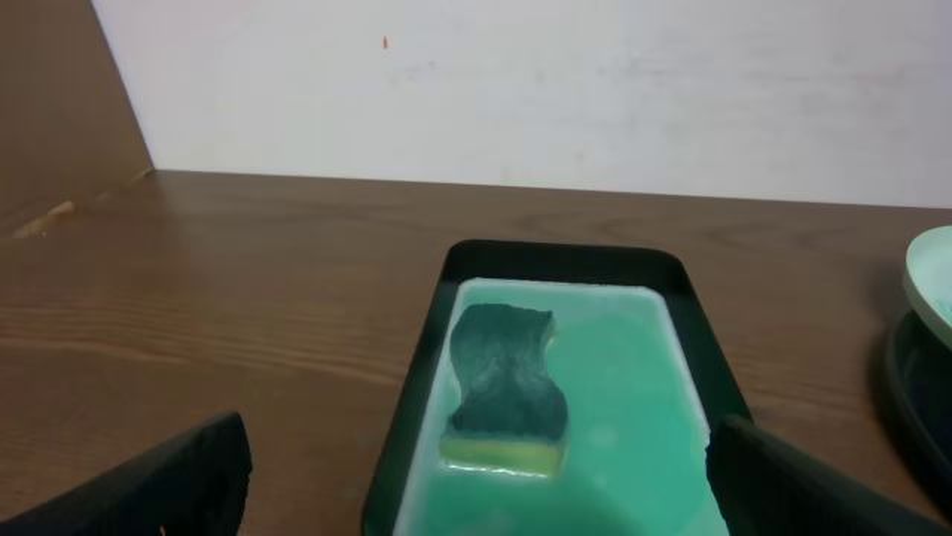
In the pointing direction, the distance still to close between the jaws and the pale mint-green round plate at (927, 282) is 0.253 m.
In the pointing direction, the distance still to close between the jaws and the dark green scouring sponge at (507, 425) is 0.149 m.
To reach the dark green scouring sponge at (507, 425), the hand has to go right.
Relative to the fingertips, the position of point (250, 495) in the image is lower.
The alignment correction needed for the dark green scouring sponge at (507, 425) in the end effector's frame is 0.017 m to the right and 0.139 m down.
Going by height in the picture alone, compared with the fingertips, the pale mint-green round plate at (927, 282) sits higher.
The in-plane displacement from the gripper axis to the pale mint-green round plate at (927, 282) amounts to 0.341 m to the right and 0.097 m down.
